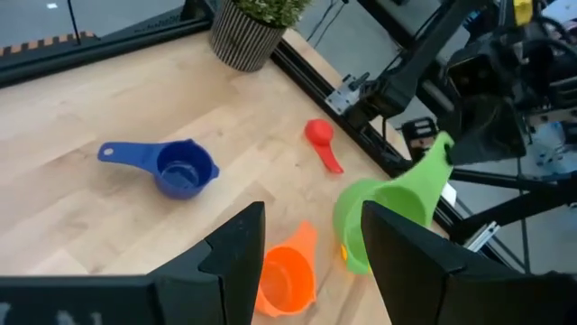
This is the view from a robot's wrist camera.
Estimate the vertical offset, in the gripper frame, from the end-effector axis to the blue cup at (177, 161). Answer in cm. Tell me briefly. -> Shift 8.2 cm down.
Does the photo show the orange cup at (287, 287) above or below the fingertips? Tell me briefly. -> In the photo, the orange cup at (287, 287) is below the fingertips.
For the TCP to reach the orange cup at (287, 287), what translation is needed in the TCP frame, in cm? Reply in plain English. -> 1.6 cm to the left, 24.6 cm down and 23.0 cm forward, gripper frame.
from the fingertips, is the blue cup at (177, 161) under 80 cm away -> Yes
